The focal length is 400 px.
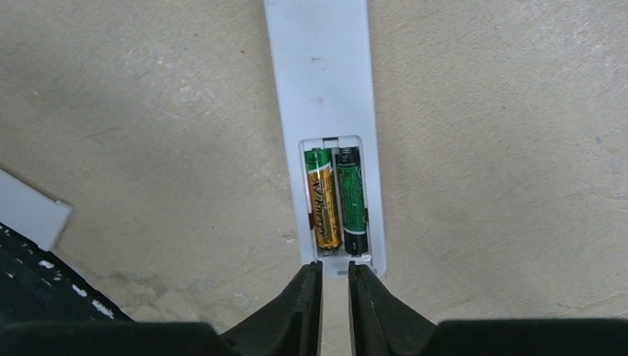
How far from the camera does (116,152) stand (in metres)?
0.18

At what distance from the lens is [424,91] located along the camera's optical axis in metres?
0.16

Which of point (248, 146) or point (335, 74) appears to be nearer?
point (335, 74)

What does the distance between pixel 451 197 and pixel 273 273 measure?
91mm

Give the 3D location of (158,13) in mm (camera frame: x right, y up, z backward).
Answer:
(-61, 65, -165)

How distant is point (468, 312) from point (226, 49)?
163 mm

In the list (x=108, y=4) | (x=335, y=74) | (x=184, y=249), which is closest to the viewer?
(x=335, y=74)

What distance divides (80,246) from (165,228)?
47 mm

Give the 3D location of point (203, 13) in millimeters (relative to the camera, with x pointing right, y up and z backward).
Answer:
(-43, 65, -163)

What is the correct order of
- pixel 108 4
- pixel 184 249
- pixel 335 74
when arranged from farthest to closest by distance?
pixel 184 249, pixel 108 4, pixel 335 74

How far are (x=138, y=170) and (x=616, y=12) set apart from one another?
20.6 cm

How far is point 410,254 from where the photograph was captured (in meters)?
0.18

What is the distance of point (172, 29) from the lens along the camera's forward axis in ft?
0.55

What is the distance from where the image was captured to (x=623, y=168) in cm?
15.8

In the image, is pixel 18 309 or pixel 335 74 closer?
pixel 335 74

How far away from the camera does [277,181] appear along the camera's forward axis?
0.18 meters

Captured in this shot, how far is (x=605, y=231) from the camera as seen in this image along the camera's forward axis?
0.17 meters

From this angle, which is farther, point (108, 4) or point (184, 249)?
point (184, 249)

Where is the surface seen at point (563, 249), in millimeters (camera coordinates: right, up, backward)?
(113, -33, -172)

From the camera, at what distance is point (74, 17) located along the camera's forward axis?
17.0cm

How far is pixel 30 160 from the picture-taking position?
192 mm

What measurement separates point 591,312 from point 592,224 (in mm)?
47

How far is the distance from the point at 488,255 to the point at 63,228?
204 millimetres
